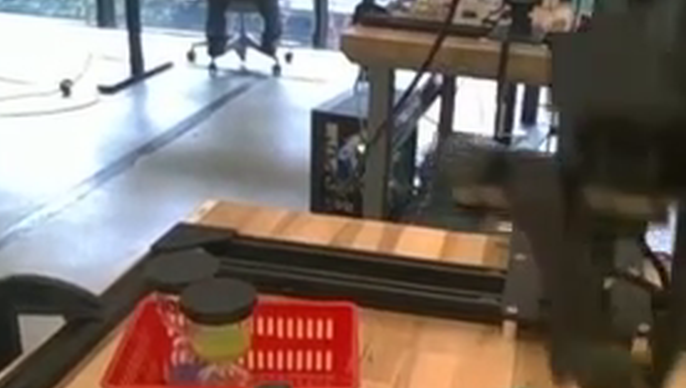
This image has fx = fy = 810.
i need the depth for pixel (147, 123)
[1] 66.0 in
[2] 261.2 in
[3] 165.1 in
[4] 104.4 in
[3]
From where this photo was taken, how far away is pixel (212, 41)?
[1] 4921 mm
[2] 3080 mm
[1]
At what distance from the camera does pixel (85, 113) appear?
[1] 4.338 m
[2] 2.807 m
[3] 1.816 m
[1]
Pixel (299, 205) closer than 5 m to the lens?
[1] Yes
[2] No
[1]
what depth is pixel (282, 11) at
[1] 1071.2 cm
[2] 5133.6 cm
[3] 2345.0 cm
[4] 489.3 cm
[4]
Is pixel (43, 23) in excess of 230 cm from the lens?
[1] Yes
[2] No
[1]
